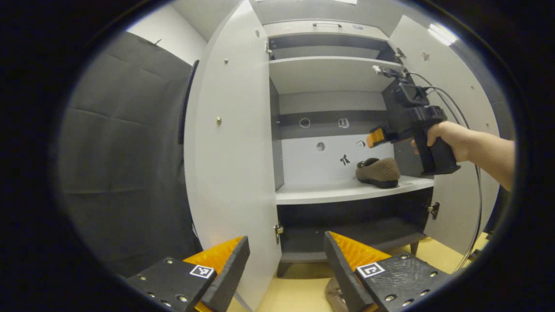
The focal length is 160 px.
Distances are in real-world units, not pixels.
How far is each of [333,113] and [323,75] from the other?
20.1cm

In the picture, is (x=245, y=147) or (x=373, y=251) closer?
(x=373, y=251)

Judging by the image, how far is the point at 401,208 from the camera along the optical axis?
0.433 metres

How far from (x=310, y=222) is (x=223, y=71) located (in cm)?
60.8

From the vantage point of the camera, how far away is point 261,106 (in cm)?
31.1

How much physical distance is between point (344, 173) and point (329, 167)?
0.070 m

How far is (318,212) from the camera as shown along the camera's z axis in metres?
0.567

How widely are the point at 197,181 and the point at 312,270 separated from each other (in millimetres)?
490

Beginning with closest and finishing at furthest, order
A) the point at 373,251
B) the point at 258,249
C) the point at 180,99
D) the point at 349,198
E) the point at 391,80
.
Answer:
the point at 373,251
the point at 258,249
the point at 349,198
the point at 391,80
the point at 180,99

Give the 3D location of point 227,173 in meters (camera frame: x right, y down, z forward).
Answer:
(-0.056, 0.022, 0.165)

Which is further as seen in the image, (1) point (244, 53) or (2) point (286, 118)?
(2) point (286, 118)

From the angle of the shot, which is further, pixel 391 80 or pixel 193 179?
pixel 391 80

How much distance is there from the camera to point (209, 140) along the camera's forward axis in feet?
0.453

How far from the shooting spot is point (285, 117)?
0.660 metres

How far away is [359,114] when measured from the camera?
0.599 m

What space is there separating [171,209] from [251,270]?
2.839 feet

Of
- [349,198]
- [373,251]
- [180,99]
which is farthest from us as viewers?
[180,99]

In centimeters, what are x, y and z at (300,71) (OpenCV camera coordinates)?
(8.0, -34.4, 46.9)

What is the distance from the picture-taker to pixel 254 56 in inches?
10.58

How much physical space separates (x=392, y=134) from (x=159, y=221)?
111.4cm

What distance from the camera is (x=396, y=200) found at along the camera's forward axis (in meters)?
0.490

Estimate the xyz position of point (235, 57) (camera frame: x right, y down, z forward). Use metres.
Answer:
(-0.066, -0.175, 0.187)

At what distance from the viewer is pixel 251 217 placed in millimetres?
210
